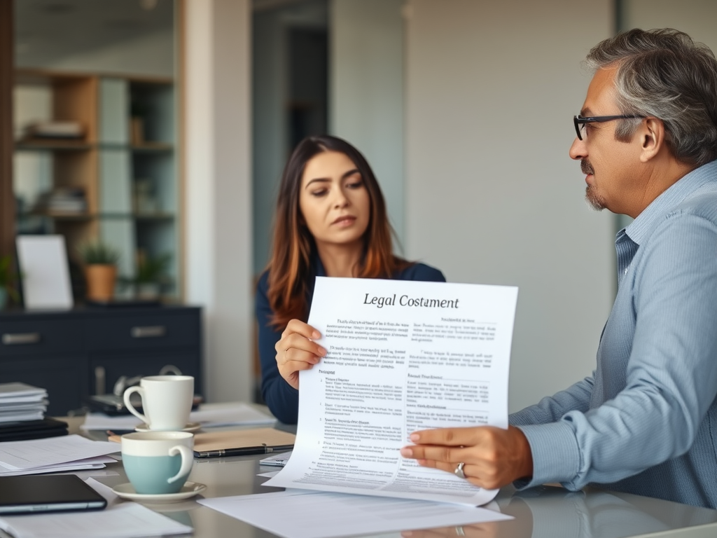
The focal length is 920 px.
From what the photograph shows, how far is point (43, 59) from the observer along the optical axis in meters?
4.33

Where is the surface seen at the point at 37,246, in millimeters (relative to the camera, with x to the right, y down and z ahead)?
(-1489, -106, 4258)

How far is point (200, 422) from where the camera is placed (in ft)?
6.35

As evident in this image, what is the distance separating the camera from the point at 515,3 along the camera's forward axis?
425cm

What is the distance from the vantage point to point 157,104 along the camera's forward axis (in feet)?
15.0

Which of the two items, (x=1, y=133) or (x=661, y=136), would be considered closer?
(x=661, y=136)

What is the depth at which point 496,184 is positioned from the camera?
4.36 metres

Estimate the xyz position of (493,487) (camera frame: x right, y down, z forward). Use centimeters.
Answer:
(18, 29, 122)

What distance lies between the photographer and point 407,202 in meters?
4.89

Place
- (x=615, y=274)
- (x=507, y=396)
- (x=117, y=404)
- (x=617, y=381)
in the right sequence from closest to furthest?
(x=507, y=396) → (x=617, y=381) → (x=117, y=404) → (x=615, y=274)

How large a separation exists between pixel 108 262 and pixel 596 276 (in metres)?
2.30

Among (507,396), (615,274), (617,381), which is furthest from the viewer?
(615,274)

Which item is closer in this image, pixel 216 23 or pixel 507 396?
pixel 507 396

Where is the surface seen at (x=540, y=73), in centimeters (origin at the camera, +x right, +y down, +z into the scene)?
(82, -88, 413)

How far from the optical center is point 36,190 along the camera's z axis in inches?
171

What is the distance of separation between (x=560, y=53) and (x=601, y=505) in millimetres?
3115

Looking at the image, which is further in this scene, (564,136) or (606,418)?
(564,136)

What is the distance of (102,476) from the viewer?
1.43 metres

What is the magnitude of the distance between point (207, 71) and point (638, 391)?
347cm

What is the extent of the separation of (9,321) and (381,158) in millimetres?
2188

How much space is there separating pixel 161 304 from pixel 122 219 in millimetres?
505

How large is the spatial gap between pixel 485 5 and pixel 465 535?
3705mm

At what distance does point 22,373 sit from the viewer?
151 inches
